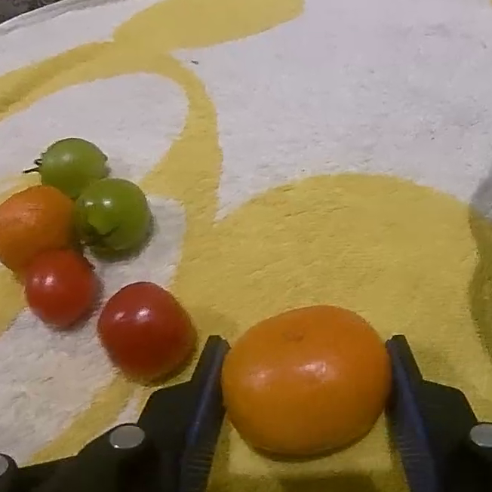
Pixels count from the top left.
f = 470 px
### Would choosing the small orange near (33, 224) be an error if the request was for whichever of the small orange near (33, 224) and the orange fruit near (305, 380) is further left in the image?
No.

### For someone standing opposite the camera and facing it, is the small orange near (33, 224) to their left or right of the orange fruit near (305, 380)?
Right.

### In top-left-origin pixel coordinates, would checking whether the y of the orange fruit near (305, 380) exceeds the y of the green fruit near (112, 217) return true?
Yes.

